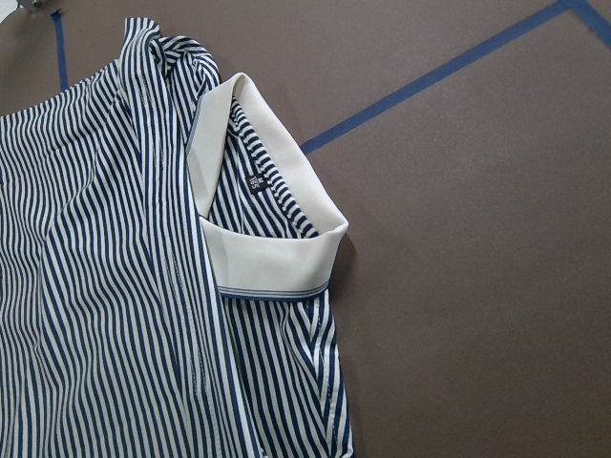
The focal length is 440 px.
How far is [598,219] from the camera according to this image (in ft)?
0.75

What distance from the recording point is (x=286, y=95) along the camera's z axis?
13.39 inches

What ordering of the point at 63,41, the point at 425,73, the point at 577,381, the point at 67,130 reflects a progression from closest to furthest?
the point at 577,381 → the point at 425,73 → the point at 67,130 → the point at 63,41

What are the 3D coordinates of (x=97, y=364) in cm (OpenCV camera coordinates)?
(-14.5, 9.5, 30.6)

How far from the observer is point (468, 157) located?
0.27m

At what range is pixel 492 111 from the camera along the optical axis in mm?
272

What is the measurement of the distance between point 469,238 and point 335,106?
0.14 meters

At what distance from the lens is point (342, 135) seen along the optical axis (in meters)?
0.31

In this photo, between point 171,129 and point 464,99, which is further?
point 171,129

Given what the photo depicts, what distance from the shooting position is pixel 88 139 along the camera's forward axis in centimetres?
40.2

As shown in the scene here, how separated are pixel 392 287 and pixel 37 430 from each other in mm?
265

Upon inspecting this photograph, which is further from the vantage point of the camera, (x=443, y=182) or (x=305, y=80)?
(x=305, y=80)

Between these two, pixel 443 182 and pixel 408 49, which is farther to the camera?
pixel 408 49

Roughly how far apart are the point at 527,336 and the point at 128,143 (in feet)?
1.10

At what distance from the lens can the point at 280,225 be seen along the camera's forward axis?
295mm

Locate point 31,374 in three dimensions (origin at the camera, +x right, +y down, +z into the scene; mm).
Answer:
(-206, 110, 329)

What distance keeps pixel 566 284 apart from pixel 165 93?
0.32 m

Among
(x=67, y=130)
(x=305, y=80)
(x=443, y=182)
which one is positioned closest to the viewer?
(x=443, y=182)

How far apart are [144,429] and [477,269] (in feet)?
0.74

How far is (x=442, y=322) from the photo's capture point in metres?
0.24

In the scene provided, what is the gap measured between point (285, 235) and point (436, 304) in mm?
104

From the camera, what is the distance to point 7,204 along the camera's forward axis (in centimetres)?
41.2

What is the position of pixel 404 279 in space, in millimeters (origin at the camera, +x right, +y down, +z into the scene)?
(56, 30, 255)
